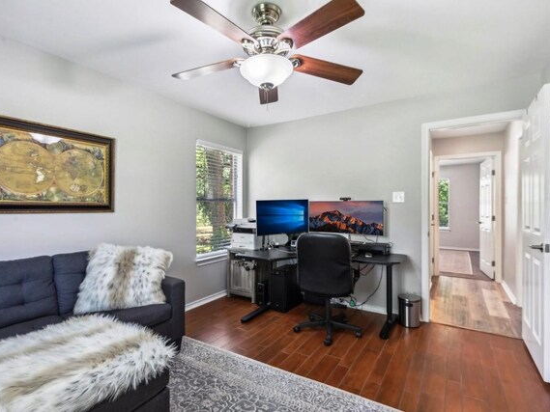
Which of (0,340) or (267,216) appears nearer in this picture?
(0,340)

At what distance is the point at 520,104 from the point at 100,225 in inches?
165

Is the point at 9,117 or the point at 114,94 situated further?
the point at 114,94

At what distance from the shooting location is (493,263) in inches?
188

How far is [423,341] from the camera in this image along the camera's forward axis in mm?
2682

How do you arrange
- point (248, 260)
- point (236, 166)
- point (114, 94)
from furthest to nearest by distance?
point (236, 166)
point (248, 260)
point (114, 94)

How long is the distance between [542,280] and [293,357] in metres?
1.92

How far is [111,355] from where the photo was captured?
53.6 inches

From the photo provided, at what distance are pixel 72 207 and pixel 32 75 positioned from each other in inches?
42.6

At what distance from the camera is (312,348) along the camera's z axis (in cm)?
252

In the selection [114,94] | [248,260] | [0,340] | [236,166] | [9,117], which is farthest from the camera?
[236,166]

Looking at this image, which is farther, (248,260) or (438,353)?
(248,260)

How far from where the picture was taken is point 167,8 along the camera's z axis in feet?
5.73

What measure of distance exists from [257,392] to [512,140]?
15.0 ft

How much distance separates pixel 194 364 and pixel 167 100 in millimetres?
2746

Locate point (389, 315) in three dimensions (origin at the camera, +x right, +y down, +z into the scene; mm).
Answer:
(1170, 1132, 2896)

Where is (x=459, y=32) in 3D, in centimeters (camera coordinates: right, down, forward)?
(130, -122, 199)

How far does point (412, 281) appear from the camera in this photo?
3198 millimetres

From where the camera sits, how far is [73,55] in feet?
7.65

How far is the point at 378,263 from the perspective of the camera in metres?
2.76

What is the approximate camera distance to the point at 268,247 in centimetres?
372

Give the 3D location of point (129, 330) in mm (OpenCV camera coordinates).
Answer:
(-838, 715, 1609)

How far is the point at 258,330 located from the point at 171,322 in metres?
0.93
